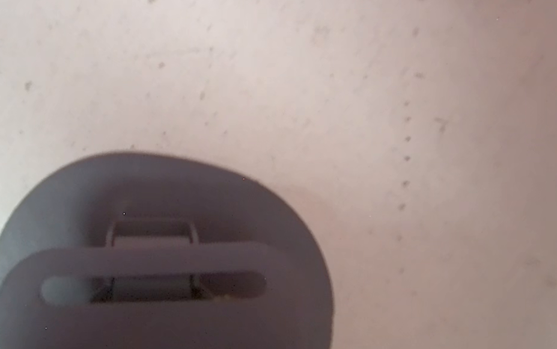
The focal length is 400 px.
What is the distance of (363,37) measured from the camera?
0.097 metres

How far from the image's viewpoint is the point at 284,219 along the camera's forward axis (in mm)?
95

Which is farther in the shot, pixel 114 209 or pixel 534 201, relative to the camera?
pixel 534 201

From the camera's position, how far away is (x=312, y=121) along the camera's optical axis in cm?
9.7

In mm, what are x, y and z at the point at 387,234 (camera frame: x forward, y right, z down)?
(104, 23, 13)

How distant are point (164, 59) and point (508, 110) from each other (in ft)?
0.250

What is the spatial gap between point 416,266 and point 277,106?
0.157 ft

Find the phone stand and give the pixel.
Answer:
(153, 347)

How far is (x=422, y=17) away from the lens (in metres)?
0.099

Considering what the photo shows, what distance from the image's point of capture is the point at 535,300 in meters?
0.114

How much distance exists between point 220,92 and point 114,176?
0.097 ft

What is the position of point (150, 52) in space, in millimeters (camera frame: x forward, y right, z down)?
(86, -28, -25)

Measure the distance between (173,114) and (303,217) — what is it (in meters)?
0.037

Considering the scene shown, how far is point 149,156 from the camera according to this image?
0.086 meters

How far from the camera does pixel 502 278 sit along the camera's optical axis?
11.2 cm

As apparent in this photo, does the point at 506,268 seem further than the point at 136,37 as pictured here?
Yes

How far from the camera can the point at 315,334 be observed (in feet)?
0.328
